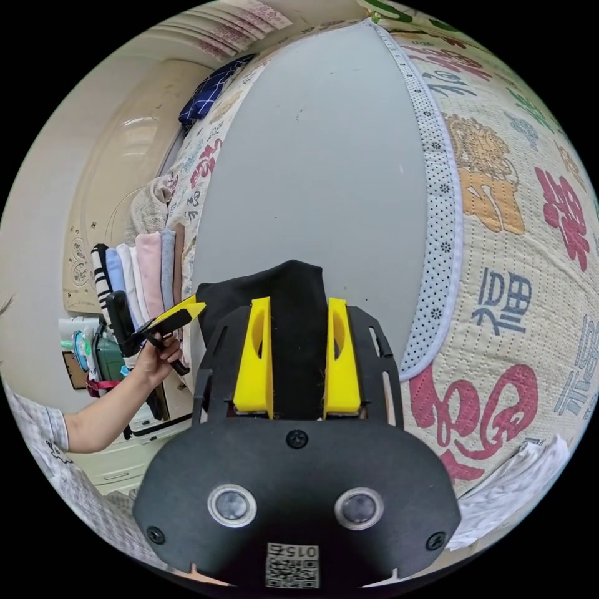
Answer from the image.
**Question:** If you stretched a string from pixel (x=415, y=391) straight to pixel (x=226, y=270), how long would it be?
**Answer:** Between pixel (x=415, y=391) and pixel (x=226, y=270), the distance is 44.2 cm.

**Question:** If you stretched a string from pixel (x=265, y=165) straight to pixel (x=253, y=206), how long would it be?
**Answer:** Between pixel (x=265, y=165) and pixel (x=253, y=206), the distance is 10.5 cm.

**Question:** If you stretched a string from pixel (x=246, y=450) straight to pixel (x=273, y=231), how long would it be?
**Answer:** Between pixel (x=246, y=450) and pixel (x=273, y=231), the distance is 32.2 cm.

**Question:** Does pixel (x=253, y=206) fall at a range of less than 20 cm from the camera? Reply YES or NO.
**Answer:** NO

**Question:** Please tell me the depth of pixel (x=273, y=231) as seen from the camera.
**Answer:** The distance between the camera and pixel (x=273, y=231) comes out to 30.5 cm.

